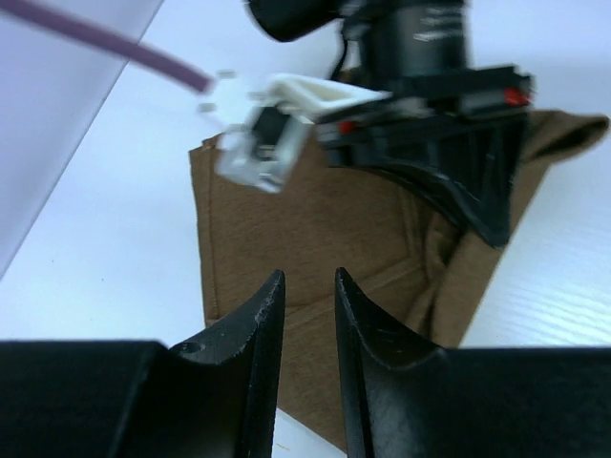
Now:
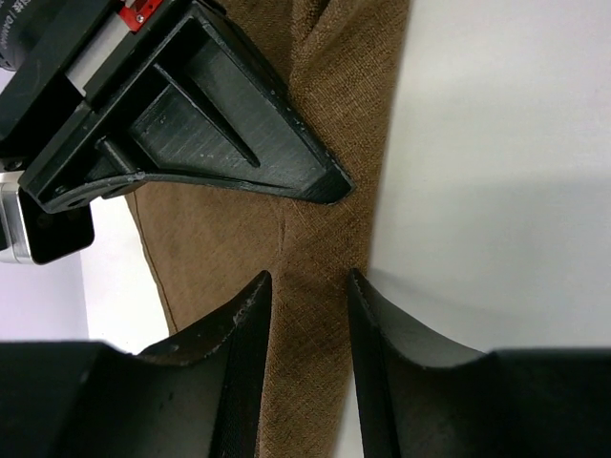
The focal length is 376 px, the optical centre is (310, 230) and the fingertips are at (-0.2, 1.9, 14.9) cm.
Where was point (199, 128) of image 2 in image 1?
[466, 165]
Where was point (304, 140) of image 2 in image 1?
[504, 210]
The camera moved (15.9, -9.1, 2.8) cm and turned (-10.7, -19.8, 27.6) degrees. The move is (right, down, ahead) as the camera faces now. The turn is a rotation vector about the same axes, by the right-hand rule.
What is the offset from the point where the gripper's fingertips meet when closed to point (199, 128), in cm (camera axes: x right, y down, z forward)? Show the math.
Match in image 1: (466, 165)
Lens distortion: small
With the camera's turn undone = (466, 165) rotated by (10.7, 19.8, -27.6) degrees = (579, -58)
Shift in x = 579 - 199 = 380 px
Pixels from centre = 579 - 310 = 269 px
Depth = (focal length * move right - pixels from centre * move ahead) / shift = (376 * 15.9 - 269 * 2.8) / 380 = (5978.4 - 753.2) / 380 = 5225.2 / 380 = 13.8 cm
Right of the camera = (x - centre x) * depth / focal length = (199 - 310) * 13.8 / 376 = -4.1 cm
Down from the camera = (y - centre y) * depth / focal length = (128 - 230) * 13.8 / 376 = -3.7 cm
Offset = (right, down, depth) - fingertips = (-4.1, -3.7, 13.8) - (-0.2, 1.9, 14.9) = (-3.9, -5.6, -1.1) cm
Between the fingers? no
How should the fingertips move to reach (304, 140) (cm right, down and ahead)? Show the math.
Match in image 1: (504, 210)
Lens distortion: small
With the camera's turn undone = (504, 210) rotated by (10.7, 19.8, -27.6) degrees = (661, -37)
Shift in x = 661 - 304 = 357 px
Pixels from centre = 661 - 310 = 351 px
Depth = (focal length * move right - pixels from centre * move ahead) / shift = (376 * 15.9 - 351 * 2.8) / 357 = (5978.4 - 982.8) / 357 = 4995.6 / 357 = 14.0 cm
Right of the camera = (x - centre x) * depth / focal length = (304 - 310) * 14.0 / 376 = -0.2 cm
Down from the camera = (y - centre y) * depth / focal length = (140 - 230) * 14.0 / 376 = -3.4 cm
Offset = (right, down, depth) - fingertips = (-0.2, -3.4, 14.0) - (-0.2, 1.9, 14.9) = (0.0, -5.3, -0.9) cm
Between the fingers? no
